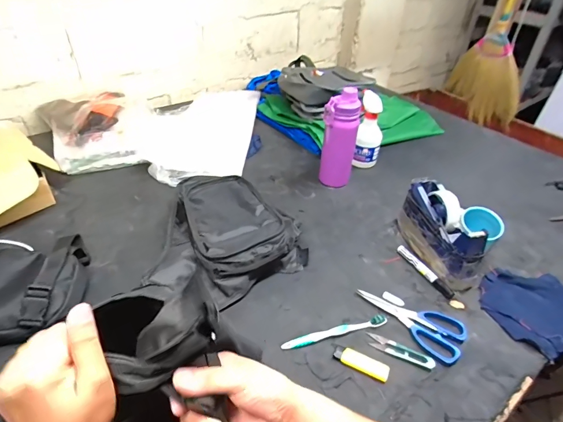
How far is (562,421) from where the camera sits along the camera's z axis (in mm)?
1173

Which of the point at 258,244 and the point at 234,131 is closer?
the point at 258,244

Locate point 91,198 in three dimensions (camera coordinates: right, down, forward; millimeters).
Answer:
(-437, -29, 797)

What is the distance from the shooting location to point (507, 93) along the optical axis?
1.57 meters

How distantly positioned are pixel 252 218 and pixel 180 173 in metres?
0.31

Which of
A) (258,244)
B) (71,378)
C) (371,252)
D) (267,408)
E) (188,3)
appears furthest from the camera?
(188,3)

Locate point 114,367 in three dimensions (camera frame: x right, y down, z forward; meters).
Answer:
(-0.129, 0.121, 0.267)

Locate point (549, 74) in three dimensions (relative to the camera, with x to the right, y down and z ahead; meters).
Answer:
(1.485, -0.758, 1.923)

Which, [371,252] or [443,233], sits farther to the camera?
[371,252]

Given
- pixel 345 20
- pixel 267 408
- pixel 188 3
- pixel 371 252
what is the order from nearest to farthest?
pixel 267 408, pixel 371 252, pixel 188 3, pixel 345 20

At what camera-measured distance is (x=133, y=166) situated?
35.92 inches

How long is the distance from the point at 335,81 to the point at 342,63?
505 millimetres

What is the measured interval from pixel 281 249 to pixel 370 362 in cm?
22.8

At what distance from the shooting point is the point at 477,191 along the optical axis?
3.766ft

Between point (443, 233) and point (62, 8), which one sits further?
point (62, 8)

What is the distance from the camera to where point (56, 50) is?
97.8cm

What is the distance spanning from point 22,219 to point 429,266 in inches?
31.97

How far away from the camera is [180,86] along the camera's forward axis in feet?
4.05

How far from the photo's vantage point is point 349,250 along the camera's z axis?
28.07 inches

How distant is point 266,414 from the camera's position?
29.7 cm

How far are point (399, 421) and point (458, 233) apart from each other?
0.34 metres

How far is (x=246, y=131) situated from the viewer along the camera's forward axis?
1046mm

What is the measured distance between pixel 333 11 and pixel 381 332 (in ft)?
4.44
